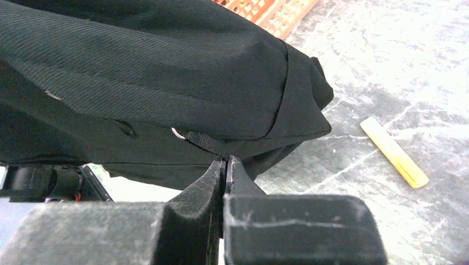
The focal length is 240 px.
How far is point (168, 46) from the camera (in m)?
0.14
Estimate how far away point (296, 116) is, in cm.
21.3
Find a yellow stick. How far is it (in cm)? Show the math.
Location: (394, 152)
Endpoints: (387, 159), (400, 147)
Span in the image = √((400 - 387)² + (159 - 147)²) = 18 px
Physical span ≈ 2.5 cm
Depth = focal length × physical span / span in the image = 240 × 2.5 / 18 = 33.3 cm
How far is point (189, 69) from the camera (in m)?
0.14
